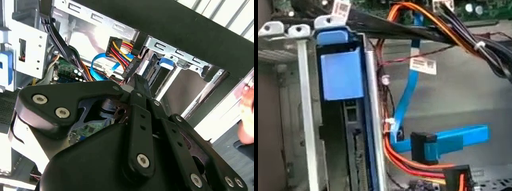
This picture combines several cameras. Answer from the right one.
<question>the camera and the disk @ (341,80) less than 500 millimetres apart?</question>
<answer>yes</answer>
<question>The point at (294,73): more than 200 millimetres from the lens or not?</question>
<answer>yes</answer>
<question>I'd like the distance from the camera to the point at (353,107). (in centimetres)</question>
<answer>21 centimetres</answer>
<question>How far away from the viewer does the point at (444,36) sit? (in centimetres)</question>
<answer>30 centimetres</answer>
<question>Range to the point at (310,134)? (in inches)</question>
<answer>8 inches</answer>
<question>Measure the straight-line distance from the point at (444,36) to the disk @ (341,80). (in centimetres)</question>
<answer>12 centimetres</answer>
